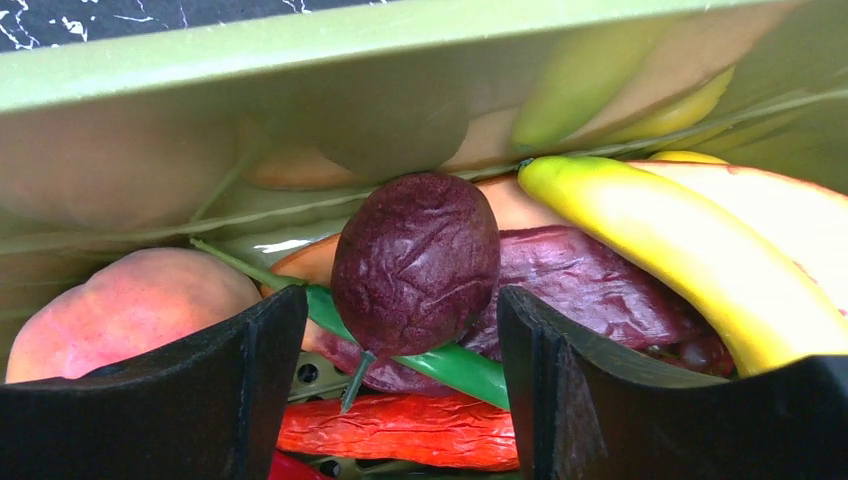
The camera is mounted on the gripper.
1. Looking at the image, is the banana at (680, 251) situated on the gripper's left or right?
right
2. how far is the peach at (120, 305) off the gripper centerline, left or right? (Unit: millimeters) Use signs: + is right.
-85
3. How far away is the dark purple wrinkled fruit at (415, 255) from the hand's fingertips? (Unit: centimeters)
3.0
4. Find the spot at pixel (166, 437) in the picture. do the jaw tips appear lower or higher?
Higher
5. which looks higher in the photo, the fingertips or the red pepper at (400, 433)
The fingertips
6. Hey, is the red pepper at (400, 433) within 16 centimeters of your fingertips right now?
Yes
